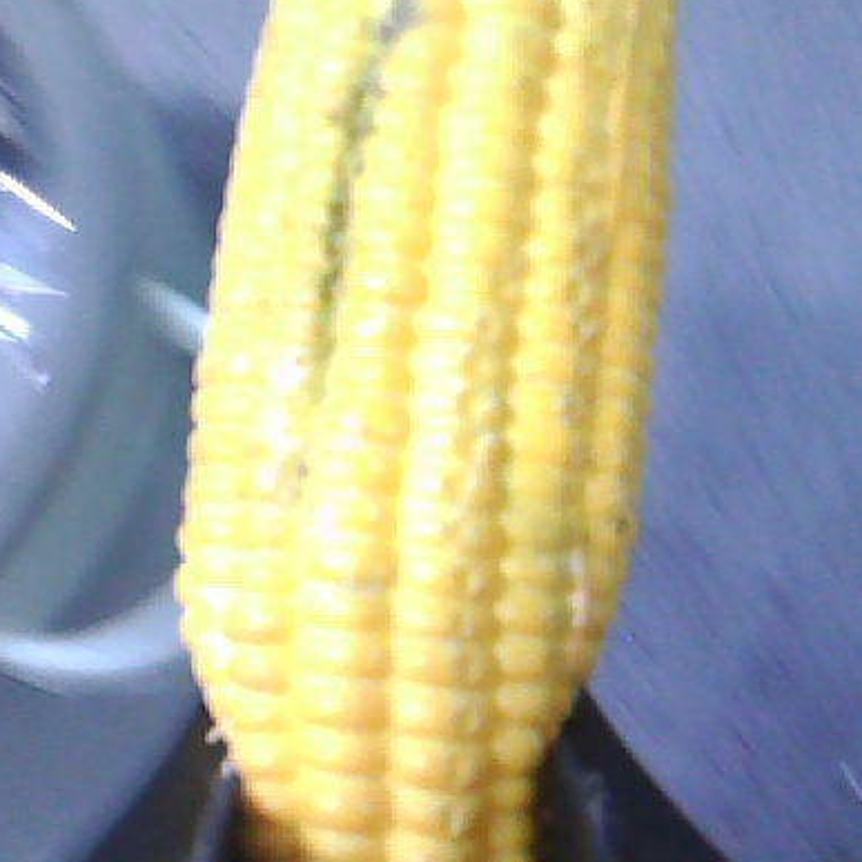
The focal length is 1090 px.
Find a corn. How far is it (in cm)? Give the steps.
Position in the image: (426, 361)
Edges: (193, 459), (634, 503)
Size in pixels = √((634 − 193)² + (503 − 459)²) = 443 px
Actual size ≈ 3.8 cm
Depth = focal length × actual size / size in pixels = 1090 × 3.8 / 443 = 9.3 cm
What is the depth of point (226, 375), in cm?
9.1
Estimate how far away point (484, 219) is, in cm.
8.8
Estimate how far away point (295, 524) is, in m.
0.086
